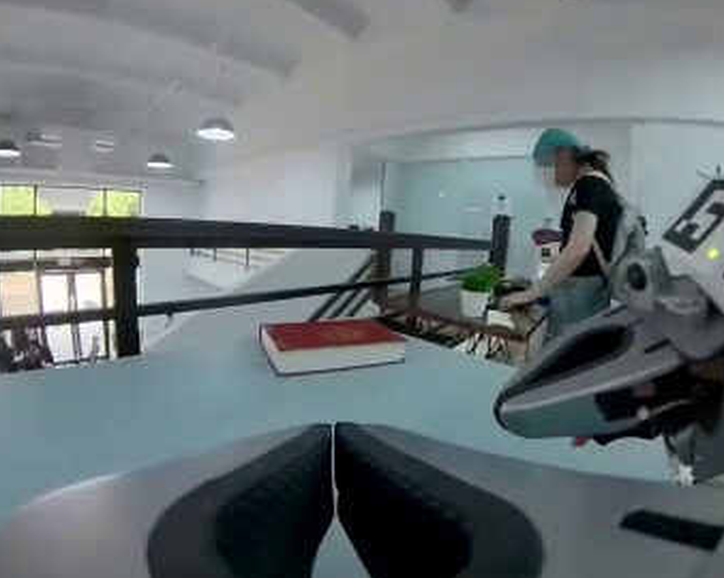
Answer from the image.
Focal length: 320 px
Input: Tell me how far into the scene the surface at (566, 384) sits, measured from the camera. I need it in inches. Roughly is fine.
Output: Looks like 6in.
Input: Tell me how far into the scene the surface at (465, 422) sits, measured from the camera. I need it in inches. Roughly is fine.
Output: Looks like 19in.
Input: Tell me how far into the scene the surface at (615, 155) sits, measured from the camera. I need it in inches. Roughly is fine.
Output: Looks like 119in.
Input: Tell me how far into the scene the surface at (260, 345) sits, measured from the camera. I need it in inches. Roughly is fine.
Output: Looks like 28in.
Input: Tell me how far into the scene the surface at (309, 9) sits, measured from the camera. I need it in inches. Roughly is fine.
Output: Looks like 125in.
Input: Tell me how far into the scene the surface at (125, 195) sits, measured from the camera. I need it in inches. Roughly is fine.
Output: Looks like 212in.
